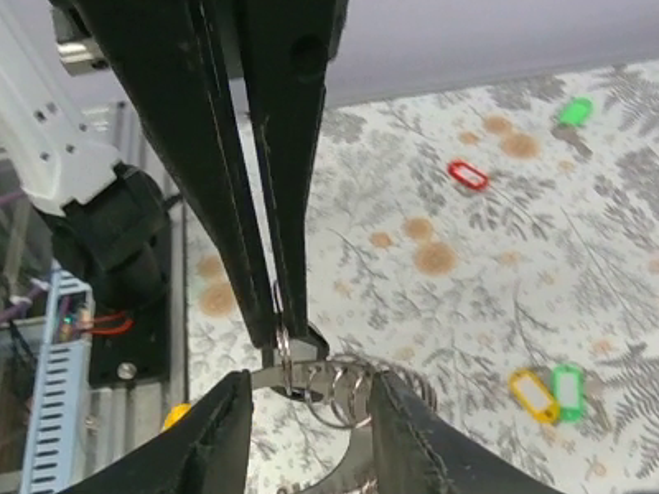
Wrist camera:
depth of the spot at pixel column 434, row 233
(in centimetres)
about 62.5 centimetres
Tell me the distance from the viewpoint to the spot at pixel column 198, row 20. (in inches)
about 4.8 inches
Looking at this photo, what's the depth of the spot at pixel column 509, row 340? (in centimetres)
about 54.2 centimetres
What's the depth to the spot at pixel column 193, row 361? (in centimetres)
about 55.0 centimetres
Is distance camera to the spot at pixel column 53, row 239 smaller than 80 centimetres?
yes
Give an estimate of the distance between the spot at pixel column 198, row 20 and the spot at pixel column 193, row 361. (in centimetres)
about 46.0 centimetres
